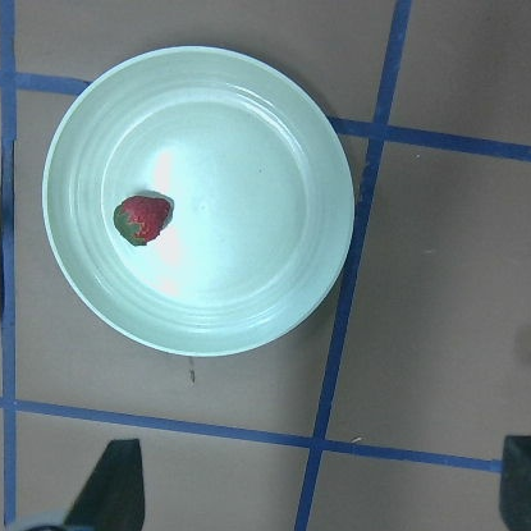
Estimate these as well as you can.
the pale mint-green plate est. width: 19.5 centimeters
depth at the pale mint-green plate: 38.1 centimeters
